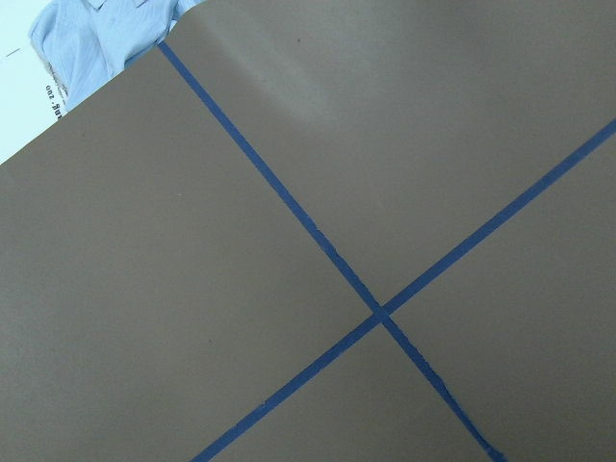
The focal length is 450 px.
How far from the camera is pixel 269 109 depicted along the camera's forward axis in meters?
0.476

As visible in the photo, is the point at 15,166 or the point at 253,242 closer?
the point at 253,242

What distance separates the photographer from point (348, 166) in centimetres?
44.7

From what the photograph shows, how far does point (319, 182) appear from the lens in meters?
0.447

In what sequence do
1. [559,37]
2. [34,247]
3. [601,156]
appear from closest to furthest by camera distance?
1. [601,156]
2. [559,37]
3. [34,247]

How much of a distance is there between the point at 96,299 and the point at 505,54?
0.482 m

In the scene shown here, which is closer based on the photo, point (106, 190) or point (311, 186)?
point (311, 186)

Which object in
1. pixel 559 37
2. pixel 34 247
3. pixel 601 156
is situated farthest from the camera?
pixel 34 247

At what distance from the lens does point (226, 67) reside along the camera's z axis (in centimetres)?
49.8

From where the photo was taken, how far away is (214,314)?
1.416 feet

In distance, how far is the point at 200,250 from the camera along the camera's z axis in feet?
1.475

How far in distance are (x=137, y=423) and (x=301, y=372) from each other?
16.3 cm

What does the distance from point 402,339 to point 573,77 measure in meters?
0.302

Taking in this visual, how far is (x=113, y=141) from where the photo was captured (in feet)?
1.633

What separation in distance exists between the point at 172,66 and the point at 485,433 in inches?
19.12

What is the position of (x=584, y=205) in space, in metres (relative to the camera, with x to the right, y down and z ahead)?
(0.248, -0.025, 0.402)

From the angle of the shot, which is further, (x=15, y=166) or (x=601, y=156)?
(x=15, y=166)

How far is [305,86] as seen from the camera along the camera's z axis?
0.476m

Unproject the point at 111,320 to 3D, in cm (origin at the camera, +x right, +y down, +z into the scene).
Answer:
(-19.7, 8.7, 44.7)

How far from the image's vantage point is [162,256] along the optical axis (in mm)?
455

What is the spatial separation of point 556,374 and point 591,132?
22.4 cm

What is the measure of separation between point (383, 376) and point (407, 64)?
1.023 feet

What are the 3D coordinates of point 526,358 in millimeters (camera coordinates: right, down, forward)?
(184, 106, 379)
